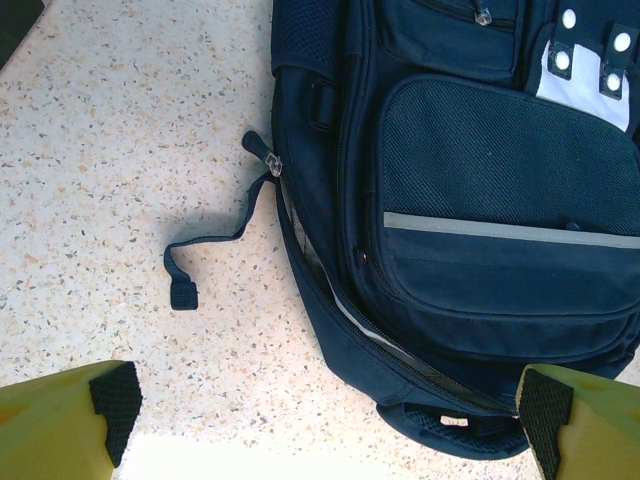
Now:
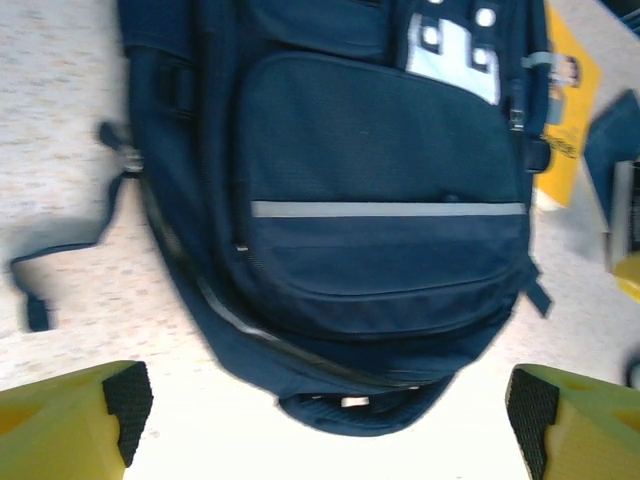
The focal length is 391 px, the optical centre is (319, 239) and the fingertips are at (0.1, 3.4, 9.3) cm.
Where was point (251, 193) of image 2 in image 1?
[379, 204]
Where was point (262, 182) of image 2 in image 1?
[390, 195]
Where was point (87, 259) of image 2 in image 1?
[225, 251]
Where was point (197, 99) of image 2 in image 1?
[336, 115]
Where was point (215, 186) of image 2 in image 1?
[346, 195]
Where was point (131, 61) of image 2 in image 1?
[278, 79]
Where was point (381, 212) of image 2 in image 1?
[501, 234]
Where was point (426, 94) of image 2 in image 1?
[554, 119]
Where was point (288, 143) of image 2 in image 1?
[417, 160]
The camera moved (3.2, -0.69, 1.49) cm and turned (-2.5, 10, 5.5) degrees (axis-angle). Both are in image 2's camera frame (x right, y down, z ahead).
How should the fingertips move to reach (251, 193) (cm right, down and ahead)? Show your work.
Same point in image 1: (379, 204)
Lens distortion: small
Without the rotation = (379, 204) rotated by (2.5, -10, -5.5) degrees = (306, 185)
Disparity in x = 306 - 251 = 55 px
Pixels from centre = 306 - 319 = -13 px
Depth = (focal length * move right - pixels from centre * move ahead) / disparity = (391 * 3.2 - (-13) * 1.49) / 55 = (1251.2 - (-19.37)) / 55 = 1270.57 / 55 = 23.1 cm
Right of the camera = (x - centre x) * depth / focal length = (251 - 319) * 23.1 / 391 = -4.0 cm
Down from the camera = (y - centre y) * depth / focal length = (193 - 239) * 23.1 / 391 = -2.7 cm
From the fingertips = (right, down, depth) - fingertips = (-4.0, -2.7, 23.1) - (0.1, 3.4, 9.3) = (-4.1, -6.1, 13.8) cm
Between the fingers? no
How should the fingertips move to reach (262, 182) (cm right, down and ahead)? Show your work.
Same point in image 1: (390, 195)
Lens distortion: small
Without the rotation = (390, 195) rotated by (2.5, -10, -5.5) degrees = (316, 175)
Disparity in x = 316 - 262 = 54 px
Pixels from centre = 316 - 319 = -3 px
Depth = (focal length * move right - pixels from centre * move ahead) / disparity = (391 * 3.2 - (-3) * 1.49) / 54 = (1251.2 - (-4.47)) / 54 = 1255.67 / 54 = 23.3 cm
Right of the camera = (x - centre x) * depth / focal length = (262 - 319) * 23.3 / 391 = -3.4 cm
Down from the camera = (y - centre y) * depth / focal length = (182 - 239) * 23.3 / 391 = -3.4 cm
From the fingertips = (right, down, depth) - fingertips = (-3.4, -3.4, 23.3) - (0.1, 3.4, 9.3) = (-3.5, -6.8, 14.0) cm
Between the fingers? no
